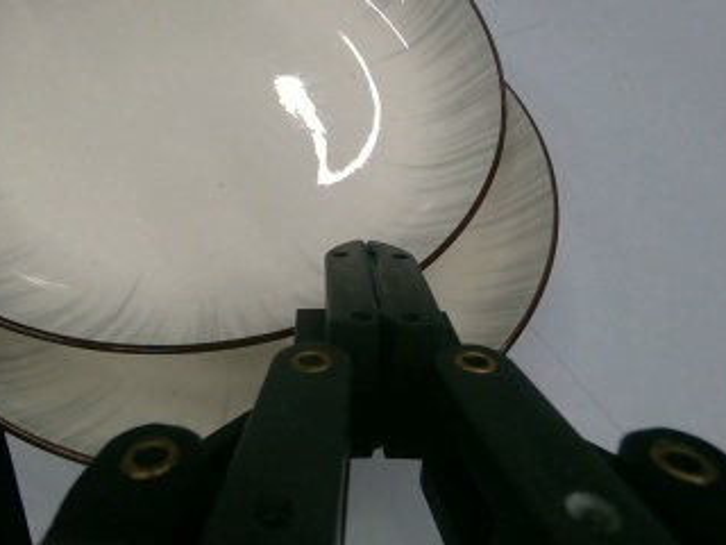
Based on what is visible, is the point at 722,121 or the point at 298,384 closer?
the point at 298,384

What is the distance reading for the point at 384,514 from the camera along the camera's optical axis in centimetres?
12.9

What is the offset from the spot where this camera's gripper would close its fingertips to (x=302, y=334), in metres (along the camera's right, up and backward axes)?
(-0.011, -0.004, 0.029)

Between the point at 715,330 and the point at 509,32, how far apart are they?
17.0cm

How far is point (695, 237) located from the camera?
196mm

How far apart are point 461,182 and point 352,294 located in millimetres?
81

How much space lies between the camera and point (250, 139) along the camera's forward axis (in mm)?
182

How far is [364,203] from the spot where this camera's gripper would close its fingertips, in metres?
0.07

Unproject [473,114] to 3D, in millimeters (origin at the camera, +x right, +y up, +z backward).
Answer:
(35, 51, -163)

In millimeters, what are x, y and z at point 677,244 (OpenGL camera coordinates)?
(117, 11, -193)

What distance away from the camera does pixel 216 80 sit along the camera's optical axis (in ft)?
0.62

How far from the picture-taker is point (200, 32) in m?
0.19

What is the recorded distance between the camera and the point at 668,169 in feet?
0.71

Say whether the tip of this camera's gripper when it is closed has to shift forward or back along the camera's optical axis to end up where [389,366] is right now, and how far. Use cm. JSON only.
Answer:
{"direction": "back", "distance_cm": 3.5}

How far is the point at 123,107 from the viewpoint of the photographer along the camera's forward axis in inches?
6.91

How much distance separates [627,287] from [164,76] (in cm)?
18.6

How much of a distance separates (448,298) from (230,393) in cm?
6.2

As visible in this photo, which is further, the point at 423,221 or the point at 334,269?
the point at 423,221

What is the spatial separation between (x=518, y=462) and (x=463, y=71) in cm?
14.5

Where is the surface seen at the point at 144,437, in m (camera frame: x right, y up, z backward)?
(-0.026, -0.020, -0.057)

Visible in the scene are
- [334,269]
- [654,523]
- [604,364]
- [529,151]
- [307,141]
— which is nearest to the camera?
[654,523]

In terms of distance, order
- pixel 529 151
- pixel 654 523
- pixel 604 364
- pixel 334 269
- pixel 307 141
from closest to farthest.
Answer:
pixel 654 523, pixel 334 269, pixel 529 151, pixel 604 364, pixel 307 141

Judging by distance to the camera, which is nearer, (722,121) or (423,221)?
(423,221)

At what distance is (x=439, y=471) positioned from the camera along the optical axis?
7.2cm

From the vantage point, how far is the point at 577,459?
5.4 centimetres

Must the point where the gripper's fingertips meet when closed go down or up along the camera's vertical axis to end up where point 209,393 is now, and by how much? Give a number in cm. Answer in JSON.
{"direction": "down", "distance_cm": 2.3}

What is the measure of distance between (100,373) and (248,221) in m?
0.07
